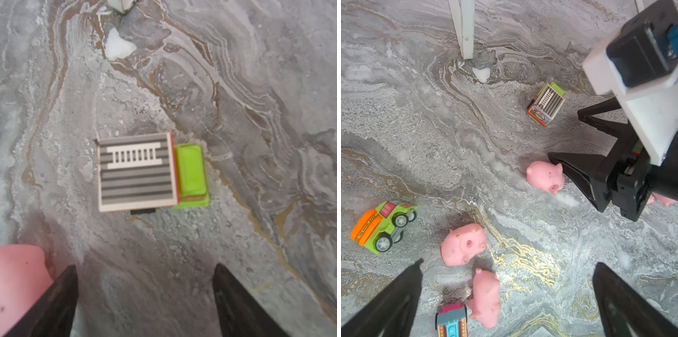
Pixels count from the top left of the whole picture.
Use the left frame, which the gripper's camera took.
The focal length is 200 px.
Prompt: what in-plane offset gets the end effector aligned with the brown-green truck at (x=137, y=171) in the wrist cam view
I need it in mm.
Response: 3 millimetres left, 53 millimetres up.

